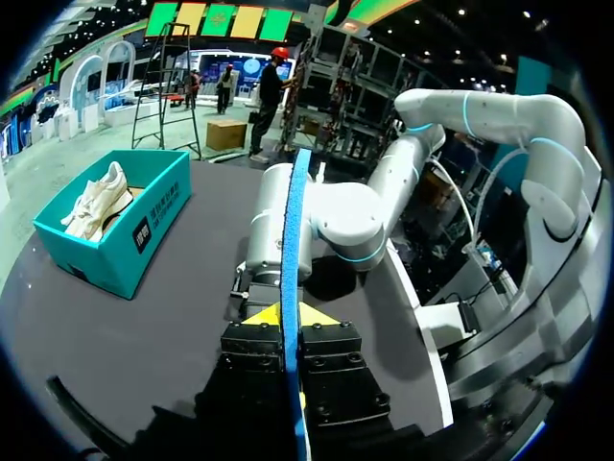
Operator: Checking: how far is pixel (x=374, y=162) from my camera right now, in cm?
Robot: Roughly 224.2 centimetres.
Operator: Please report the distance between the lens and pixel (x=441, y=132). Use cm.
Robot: Close to 38.2 centimetres.
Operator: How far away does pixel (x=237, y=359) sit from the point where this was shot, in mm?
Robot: Somewhere near 68 millimetres.
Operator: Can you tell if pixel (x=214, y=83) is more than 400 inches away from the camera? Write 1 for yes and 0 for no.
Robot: 0
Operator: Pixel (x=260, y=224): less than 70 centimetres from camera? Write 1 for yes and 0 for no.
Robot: 1
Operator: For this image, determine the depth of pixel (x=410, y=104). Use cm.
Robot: Maybe 36.6 centimetres.
